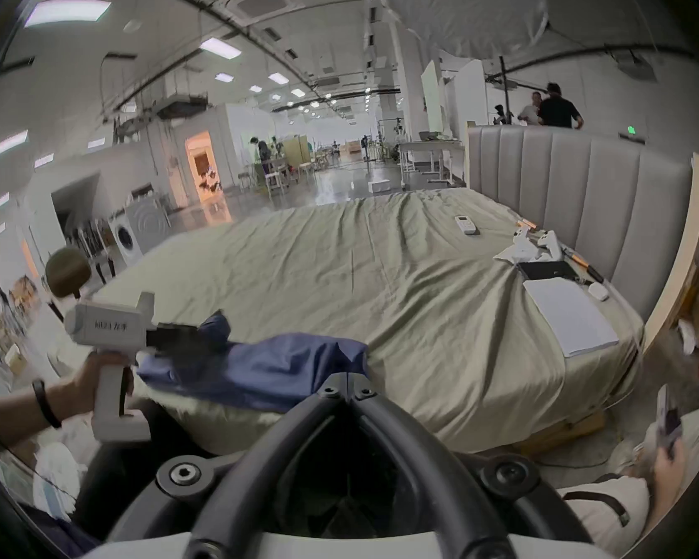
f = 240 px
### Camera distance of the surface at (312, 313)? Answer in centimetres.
46 cm.

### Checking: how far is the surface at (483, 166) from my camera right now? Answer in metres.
About 0.93 m.

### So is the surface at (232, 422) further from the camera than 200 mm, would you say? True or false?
true

